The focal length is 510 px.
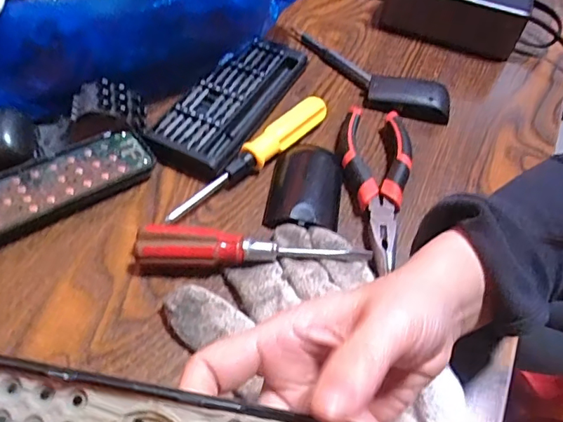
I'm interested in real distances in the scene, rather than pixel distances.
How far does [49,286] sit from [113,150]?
10.3 centimetres

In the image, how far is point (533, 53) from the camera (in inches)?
18.77

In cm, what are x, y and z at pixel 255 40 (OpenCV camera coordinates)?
(-2.2, -14.5, 42.9)

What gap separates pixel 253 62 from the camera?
42.0 cm

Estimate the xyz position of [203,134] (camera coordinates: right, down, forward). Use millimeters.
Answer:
(-56, -56, 366)

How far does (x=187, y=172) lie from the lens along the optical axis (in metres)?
0.359

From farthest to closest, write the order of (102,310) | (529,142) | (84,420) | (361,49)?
1. (361,49)
2. (529,142)
3. (102,310)
4. (84,420)

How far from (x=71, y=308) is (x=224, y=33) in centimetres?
23.9

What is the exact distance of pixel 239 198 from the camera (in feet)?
1.147

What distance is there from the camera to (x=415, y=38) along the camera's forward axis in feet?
1.583

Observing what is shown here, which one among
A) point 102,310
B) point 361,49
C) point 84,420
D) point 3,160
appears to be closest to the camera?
point 84,420

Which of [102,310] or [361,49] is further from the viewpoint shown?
[361,49]

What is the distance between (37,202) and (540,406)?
15.96 inches

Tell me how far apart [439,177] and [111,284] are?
244mm

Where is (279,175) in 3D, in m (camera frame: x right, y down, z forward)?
(-0.002, -0.026, 0.365)

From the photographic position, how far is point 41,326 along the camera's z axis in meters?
0.281

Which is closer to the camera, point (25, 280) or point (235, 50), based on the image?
point (25, 280)

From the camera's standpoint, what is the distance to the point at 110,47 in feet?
1.227

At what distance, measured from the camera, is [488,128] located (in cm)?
41.8

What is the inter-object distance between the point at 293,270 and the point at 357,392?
0.482 feet

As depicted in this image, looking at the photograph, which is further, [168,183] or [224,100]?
[224,100]

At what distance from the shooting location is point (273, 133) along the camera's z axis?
36.6cm

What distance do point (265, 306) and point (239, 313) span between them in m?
0.015
